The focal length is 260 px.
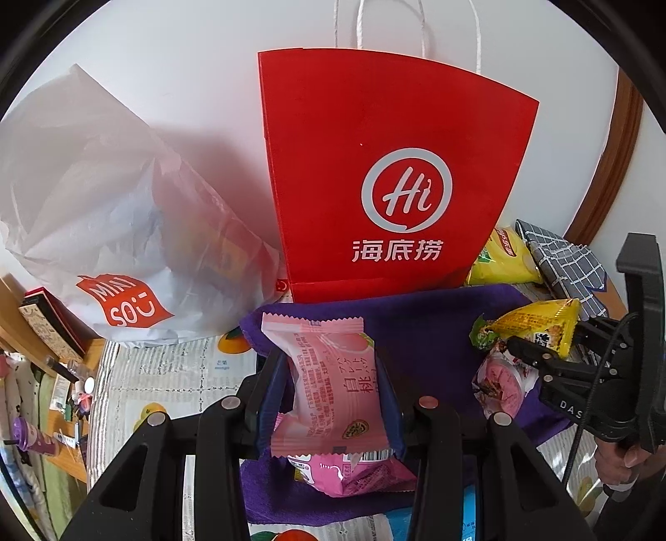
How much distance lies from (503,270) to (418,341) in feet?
0.592

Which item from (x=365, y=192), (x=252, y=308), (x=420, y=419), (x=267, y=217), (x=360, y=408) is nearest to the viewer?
(x=420, y=419)

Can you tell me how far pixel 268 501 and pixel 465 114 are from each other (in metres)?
0.331

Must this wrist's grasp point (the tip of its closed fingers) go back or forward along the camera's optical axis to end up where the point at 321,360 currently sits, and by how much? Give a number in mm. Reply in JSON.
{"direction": "back", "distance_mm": 27}

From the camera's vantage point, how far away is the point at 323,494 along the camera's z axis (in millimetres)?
162

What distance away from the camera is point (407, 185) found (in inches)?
7.58

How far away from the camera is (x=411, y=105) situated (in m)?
0.139

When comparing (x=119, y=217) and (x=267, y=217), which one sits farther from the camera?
(x=267, y=217)

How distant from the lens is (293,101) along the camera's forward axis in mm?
132

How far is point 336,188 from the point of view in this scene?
19.1 cm

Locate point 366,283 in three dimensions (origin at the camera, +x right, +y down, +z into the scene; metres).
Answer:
(0.042, -0.006, 0.279)

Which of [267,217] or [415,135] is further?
[267,217]

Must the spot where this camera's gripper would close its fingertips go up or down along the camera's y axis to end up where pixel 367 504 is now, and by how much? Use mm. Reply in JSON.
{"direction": "down", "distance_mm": 133}

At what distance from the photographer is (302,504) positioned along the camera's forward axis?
147mm

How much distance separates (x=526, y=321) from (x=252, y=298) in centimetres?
27.0

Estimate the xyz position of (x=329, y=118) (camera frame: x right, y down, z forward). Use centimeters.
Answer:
(0.1, -11.5, 14.5)

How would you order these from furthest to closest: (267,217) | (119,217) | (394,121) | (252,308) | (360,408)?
(267,217), (252,308), (394,121), (119,217), (360,408)

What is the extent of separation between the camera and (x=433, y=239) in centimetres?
23.7

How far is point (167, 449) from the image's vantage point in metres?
0.054

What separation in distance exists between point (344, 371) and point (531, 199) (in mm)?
488

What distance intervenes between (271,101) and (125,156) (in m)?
0.106

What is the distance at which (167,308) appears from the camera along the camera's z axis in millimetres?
201

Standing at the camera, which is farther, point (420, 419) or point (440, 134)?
point (440, 134)

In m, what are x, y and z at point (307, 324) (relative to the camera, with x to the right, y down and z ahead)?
(-0.010, 0.017, 0.121)

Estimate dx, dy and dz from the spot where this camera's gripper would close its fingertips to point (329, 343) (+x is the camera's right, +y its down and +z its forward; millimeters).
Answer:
(1, -11, -20)

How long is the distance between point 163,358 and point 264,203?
229 mm

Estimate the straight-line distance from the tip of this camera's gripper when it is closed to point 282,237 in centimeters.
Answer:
12.9
